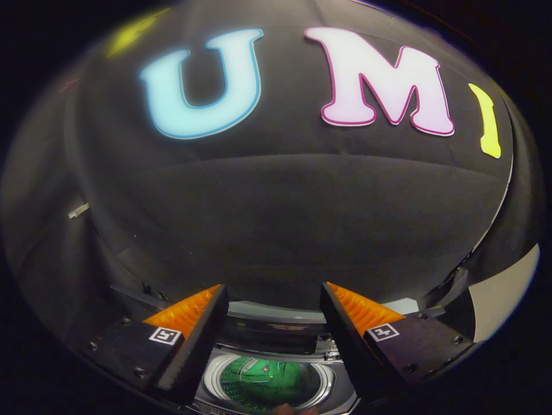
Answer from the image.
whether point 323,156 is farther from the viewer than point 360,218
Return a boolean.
false
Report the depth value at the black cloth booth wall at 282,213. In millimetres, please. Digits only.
449
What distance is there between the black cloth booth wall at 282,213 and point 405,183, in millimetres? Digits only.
314
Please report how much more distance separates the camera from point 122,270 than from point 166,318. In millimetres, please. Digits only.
524
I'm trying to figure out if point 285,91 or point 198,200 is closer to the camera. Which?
point 285,91
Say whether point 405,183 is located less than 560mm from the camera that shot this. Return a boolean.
true
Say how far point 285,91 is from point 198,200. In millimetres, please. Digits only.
351
